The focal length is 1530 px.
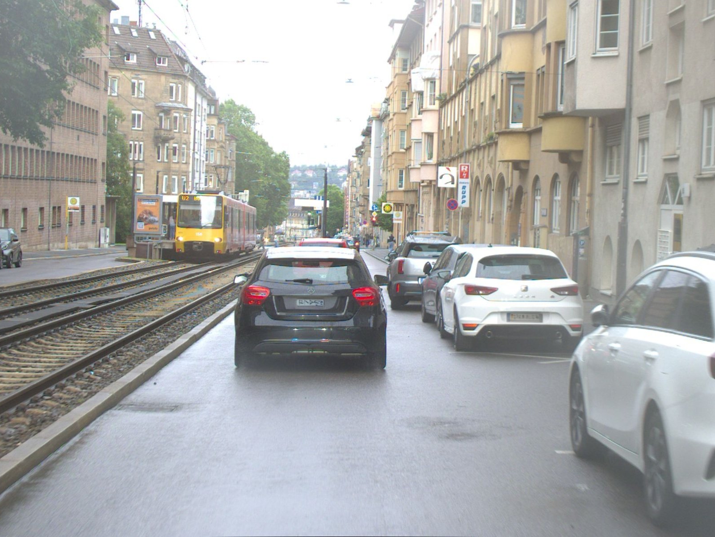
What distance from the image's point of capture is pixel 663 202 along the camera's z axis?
3059 cm

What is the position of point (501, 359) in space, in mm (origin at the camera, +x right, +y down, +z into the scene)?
(1913, 1202, 20423)

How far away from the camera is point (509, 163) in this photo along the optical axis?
59.2m

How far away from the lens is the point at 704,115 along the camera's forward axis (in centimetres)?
2743

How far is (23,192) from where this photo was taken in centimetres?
7951

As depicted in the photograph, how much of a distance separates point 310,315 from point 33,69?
23.2 metres

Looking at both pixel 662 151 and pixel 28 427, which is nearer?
pixel 28 427

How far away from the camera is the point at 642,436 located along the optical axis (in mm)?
8902

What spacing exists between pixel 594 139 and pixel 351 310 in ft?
75.6

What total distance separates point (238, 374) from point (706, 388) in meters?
9.82

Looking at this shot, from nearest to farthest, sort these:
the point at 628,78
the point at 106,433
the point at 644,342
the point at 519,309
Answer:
the point at 644,342
the point at 106,433
the point at 519,309
the point at 628,78

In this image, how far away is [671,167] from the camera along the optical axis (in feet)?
98.6

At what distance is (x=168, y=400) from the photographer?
46.5 feet

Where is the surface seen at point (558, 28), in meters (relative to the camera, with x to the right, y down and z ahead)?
(6.09, -7.20, 46.42)

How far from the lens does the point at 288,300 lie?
55.6ft

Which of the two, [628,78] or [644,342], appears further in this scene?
[628,78]

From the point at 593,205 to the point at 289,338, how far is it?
977 inches

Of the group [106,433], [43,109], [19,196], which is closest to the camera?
[106,433]

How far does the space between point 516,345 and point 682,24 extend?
10068 mm

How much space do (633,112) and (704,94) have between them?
6.48 meters

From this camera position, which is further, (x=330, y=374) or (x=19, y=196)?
(x=19, y=196)

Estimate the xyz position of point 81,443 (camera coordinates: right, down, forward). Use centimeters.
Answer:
(-201, 126, 1113)

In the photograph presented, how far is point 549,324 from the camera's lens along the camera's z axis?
805 inches
